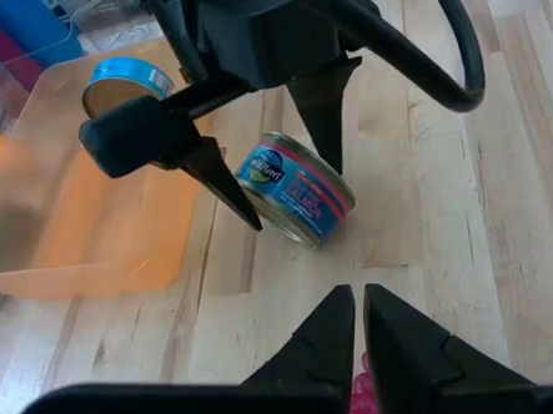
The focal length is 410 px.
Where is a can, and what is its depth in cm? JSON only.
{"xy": [297, 191], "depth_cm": 25.7}
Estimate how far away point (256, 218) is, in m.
0.26
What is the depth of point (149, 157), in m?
0.20
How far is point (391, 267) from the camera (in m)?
0.29
